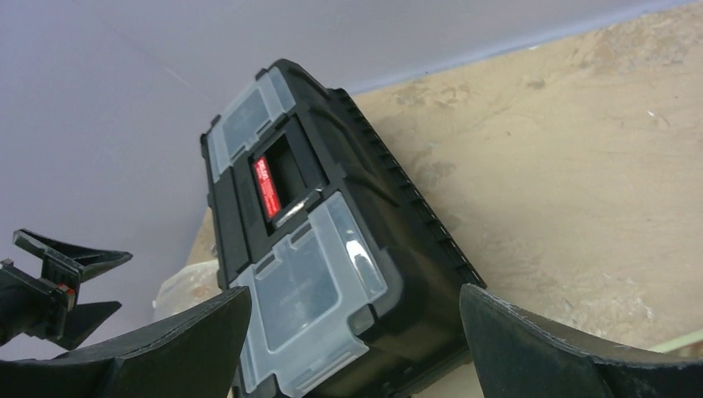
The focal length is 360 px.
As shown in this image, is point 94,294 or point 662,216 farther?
point 94,294

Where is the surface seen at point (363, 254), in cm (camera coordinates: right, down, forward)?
(0.4, 3.7, 26.1)

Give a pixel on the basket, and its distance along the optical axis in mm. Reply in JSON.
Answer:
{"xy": [356, 356], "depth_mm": 244}

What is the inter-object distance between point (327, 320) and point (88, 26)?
784 mm

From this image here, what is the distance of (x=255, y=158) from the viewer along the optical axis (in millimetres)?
406

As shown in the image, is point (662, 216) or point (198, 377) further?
point (662, 216)

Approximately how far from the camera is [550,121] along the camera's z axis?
0.443 m

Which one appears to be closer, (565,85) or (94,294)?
(565,85)

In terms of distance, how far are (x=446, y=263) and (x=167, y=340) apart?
0.841 ft

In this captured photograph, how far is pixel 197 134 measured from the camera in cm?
85.6

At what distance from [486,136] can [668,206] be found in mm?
214

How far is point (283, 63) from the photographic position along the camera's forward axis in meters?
0.465

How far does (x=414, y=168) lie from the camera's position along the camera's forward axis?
535 millimetres

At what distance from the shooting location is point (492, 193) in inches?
17.66

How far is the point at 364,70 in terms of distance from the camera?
0.661 m

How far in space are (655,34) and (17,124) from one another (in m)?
0.941

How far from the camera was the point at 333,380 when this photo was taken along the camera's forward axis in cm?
25.9

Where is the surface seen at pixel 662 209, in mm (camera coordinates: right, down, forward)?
(292, 6, 341)
